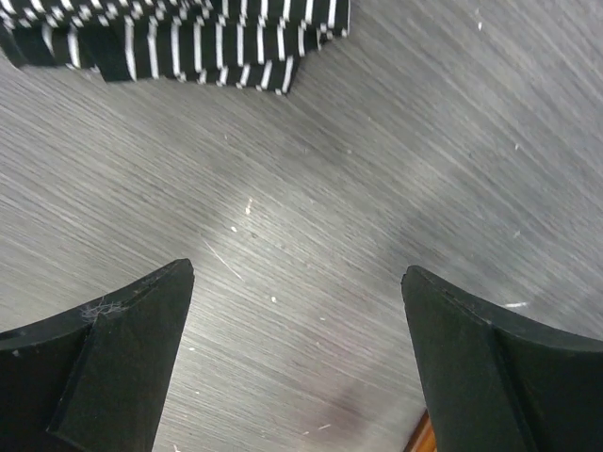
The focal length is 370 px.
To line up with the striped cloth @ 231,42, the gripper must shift left.
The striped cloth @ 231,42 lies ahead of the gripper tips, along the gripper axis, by 83 millimetres.
